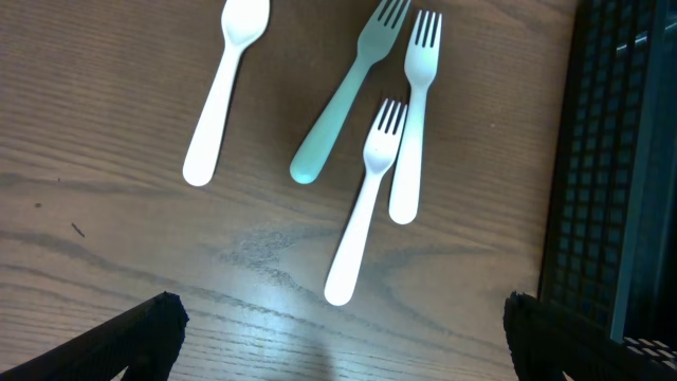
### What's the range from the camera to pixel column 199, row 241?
That's 26.1 cm.

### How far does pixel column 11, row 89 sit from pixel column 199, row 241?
About 17.6 cm.

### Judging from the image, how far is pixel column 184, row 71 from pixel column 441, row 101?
About 19.9 cm apart.

